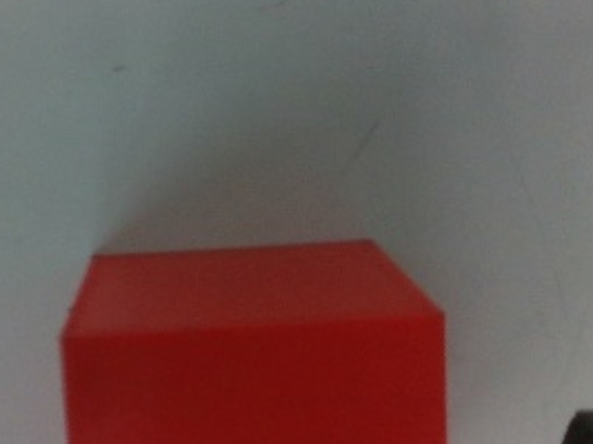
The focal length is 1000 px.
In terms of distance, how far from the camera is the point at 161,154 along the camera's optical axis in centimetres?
16.4

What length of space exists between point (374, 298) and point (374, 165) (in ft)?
0.134

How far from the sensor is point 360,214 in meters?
0.171

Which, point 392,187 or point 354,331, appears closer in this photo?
point 354,331

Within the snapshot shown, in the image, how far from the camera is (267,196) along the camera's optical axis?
0.551 feet

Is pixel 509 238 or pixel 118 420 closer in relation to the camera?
pixel 118 420

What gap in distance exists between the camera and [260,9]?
6.44 inches

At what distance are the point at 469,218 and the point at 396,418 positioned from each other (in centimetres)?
5.7

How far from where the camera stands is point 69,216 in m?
0.163

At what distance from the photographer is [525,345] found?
17.9 cm

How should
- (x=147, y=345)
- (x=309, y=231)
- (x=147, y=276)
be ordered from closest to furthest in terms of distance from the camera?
1. (x=147, y=345)
2. (x=147, y=276)
3. (x=309, y=231)

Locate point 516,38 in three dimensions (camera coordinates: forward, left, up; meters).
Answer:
(0.171, -0.036, 0.030)

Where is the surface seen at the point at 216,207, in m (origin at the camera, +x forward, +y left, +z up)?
(0.167, 0.013, 0.002)

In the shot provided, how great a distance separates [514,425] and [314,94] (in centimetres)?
6.8

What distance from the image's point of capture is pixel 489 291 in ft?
0.579

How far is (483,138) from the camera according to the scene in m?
0.172

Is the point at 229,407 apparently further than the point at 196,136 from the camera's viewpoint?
No

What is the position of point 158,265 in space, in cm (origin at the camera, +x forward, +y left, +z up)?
(15.6, 2.2, -0.7)

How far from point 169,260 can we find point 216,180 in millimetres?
16

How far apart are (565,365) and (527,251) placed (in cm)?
2.1

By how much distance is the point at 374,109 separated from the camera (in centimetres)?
16.9

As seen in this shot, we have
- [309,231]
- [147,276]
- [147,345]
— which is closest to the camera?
[147,345]

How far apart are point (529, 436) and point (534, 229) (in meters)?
0.037
